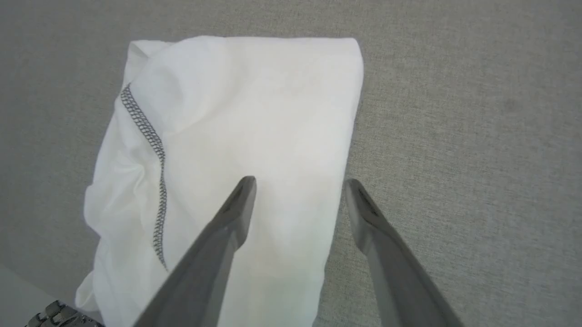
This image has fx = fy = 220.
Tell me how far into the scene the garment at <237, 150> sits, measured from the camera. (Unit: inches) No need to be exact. The camera is 5 in from the garment at <237, 150>.
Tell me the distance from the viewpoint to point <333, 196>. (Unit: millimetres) It's roughly 131 mm from the lens.
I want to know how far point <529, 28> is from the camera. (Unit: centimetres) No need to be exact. Looks like 16 cm.
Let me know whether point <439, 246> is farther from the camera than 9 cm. yes
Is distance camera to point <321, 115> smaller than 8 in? yes
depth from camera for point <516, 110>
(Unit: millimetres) 147 mm or so.
